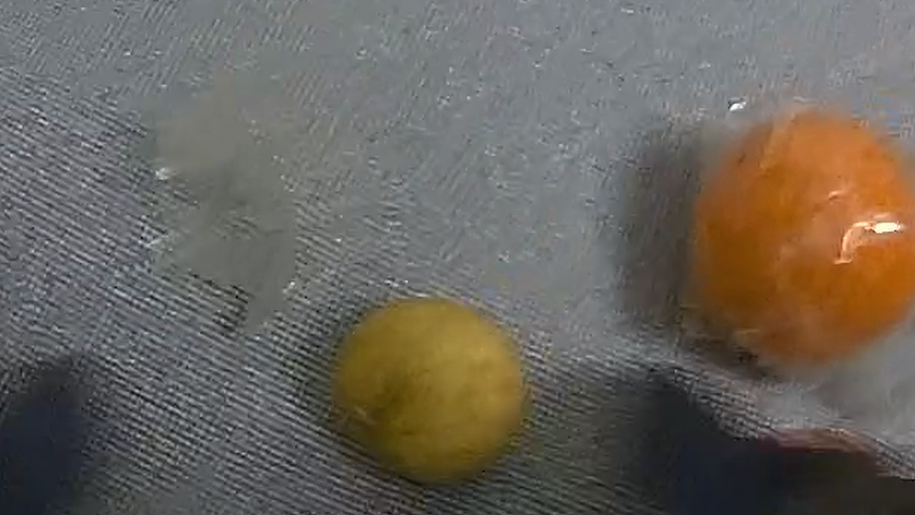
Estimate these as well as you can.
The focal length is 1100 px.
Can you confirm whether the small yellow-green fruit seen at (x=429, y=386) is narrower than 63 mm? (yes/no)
Yes
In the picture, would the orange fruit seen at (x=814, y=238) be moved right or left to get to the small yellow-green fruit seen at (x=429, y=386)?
Left
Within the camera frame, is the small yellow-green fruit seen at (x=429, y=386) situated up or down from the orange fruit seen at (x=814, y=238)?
Down
